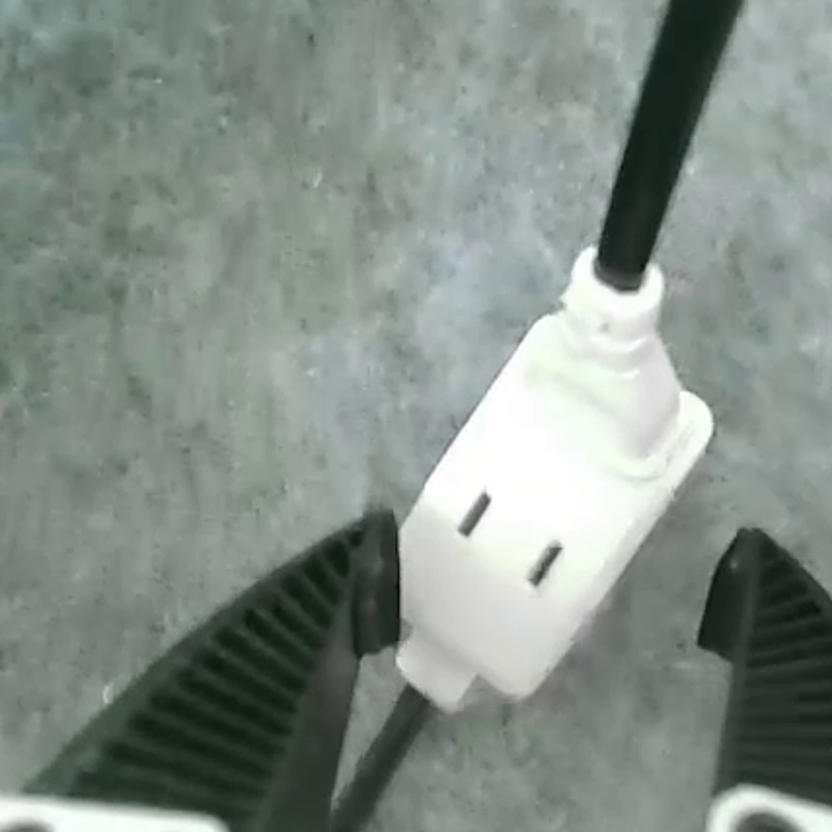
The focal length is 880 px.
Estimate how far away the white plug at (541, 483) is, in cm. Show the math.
Real size ≈ 3.0 cm
Edge pixels: (463, 430), (637, 548)
Size in the image = √((637 - 463)² + (548 - 430)²) = 210 px
Distance from the camera = focal length · real size / size in the image = 880 · 3.0 / 210 = 12.6 cm
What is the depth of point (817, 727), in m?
0.09
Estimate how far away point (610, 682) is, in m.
0.15
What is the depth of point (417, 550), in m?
0.13
